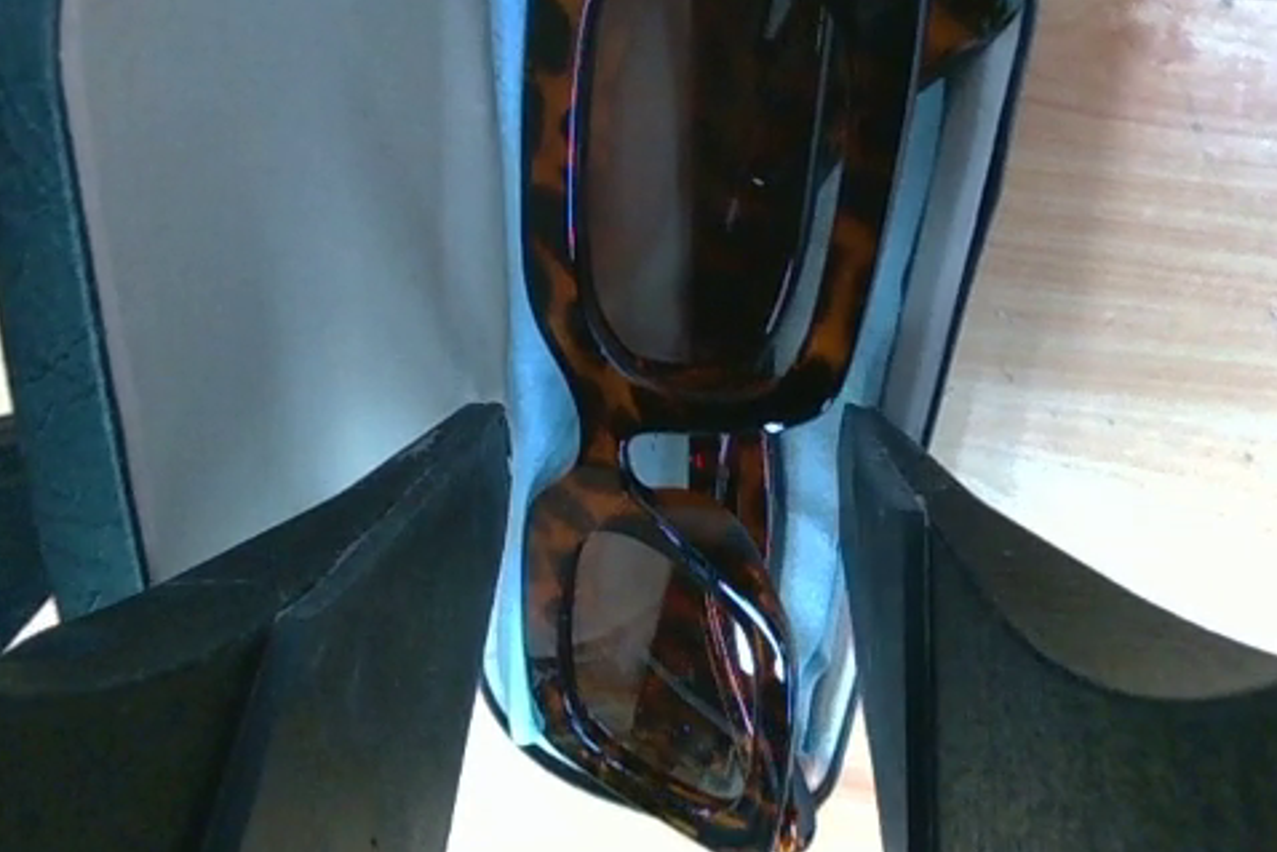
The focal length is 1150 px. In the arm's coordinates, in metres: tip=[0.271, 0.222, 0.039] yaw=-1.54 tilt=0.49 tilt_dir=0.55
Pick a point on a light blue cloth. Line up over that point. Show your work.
Light blue cloth: pixel (808, 564)
Where the gripper would land: (670, 436)
Offset right in the image ~ 0.020 m
Offset up in the image ~ -0.015 m
Image right, in the arm's axes = (cos(yaw), sin(yaw)) = (cos(-1.54), sin(-1.54)) = (0.031, -1.000)
Image up, in the arm's axes = (-sin(yaw), cos(yaw)) = (1.000, 0.031)
Move = offset right * image right + offset up * image up = 0.020 * (0.031, -1.000) + (-0.015) * (1.000, 0.031) = (-0.014, -0.020) m
Target = tip + move = (0.271, 0.222) + (-0.014, -0.020) = (0.257, 0.202) m
Length of the move = sqrt((-0.014)**2 + (-0.020)**2) = 0.024 m
Lined up before moving (within 0.02 m)? 0.024 >= 0.02, so no
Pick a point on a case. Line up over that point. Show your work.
Case: pixel (241, 22)
Where the gripper would land: (670, 436)
Offset right in the image ~ -0.032 m
Offset up in the image ~ 0.059 m
Image right, in the arm's axes = (cos(yaw), sin(yaw)) = (cos(-1.54), sin(-1.54)) = (0.031, -1.000)
Image up, in the arm's axes = (-sin(yaw), cos(yaw)) = (1.000, 0.031)
Move = offset right * image right + offset up * image up = -0.032 * (0.031, -1.000) + 0.059 * (1.000, 0.031) = (0.058, 0.034) m
Target = tip + move = (0.271, 0.222) + (0.058, 0.034) = (0.329, 0.256) m
Length of the move = sqrt(0.058**2 + 0.034**2) = 0.067 m
Lined up before moving (within 0.02 m)? 0.067 >= 0.02, so no
